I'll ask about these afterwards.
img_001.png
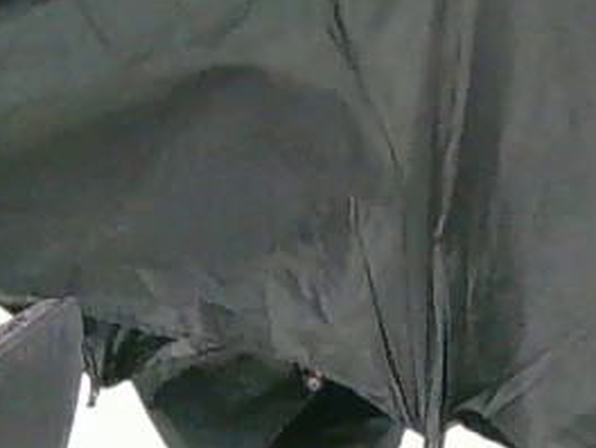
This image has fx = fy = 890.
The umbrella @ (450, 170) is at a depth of 10.4in.
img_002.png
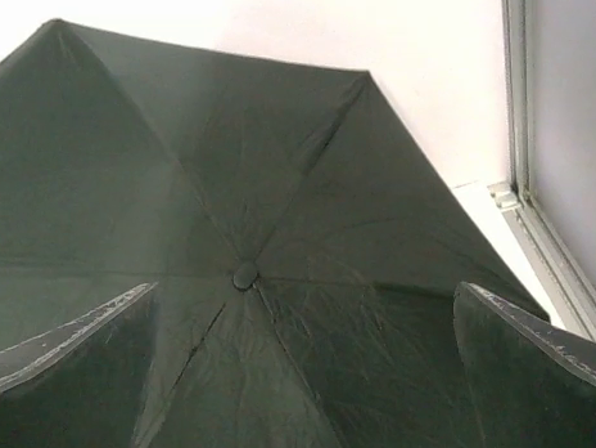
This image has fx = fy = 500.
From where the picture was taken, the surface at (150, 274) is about 13.8in away.
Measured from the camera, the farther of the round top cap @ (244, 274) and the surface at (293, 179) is the surface at (293, 179).
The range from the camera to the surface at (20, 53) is 17.0in.
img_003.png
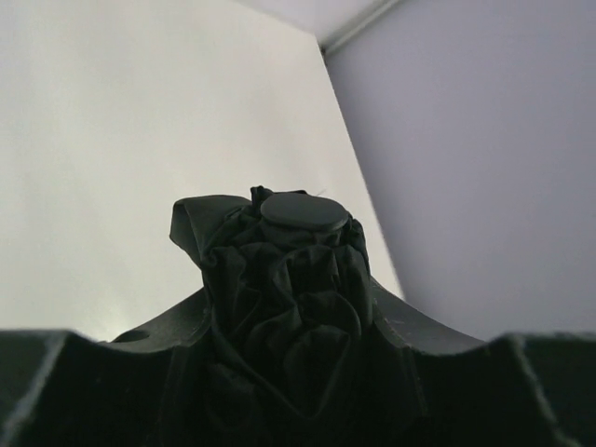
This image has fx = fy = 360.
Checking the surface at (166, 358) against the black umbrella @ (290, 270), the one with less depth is the surface at (166, 358).
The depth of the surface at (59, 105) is 15.3in.
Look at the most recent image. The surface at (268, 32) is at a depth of 28.1in.
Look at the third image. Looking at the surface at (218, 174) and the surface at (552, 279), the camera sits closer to the surface at (218, 174).
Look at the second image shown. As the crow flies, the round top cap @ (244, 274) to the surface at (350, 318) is 3.5in.
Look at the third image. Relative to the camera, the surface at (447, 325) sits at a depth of 32.5in.
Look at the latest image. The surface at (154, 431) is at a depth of 2.5in.
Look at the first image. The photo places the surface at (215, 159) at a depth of 10.2in.
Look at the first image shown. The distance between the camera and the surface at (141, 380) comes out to 10.9in.
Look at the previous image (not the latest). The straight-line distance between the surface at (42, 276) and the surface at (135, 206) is 3.1in.
